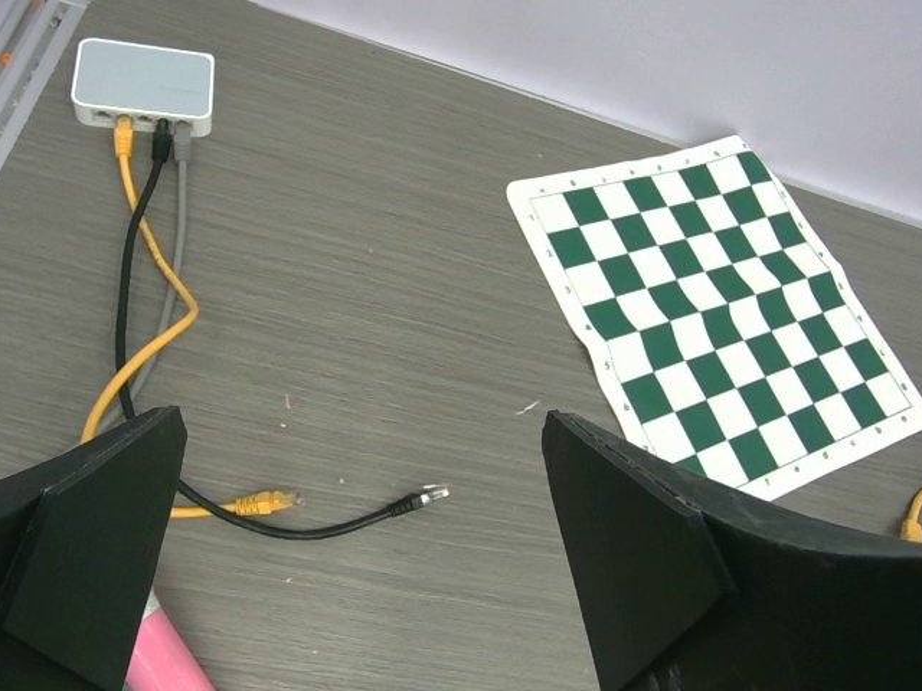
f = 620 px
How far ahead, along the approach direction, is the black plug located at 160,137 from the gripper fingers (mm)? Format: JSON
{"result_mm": 356}

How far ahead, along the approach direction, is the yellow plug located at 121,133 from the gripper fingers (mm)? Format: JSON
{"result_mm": 349}

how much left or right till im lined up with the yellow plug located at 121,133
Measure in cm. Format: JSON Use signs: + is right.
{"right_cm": -18.8}

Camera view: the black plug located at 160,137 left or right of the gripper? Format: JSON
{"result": "left"}

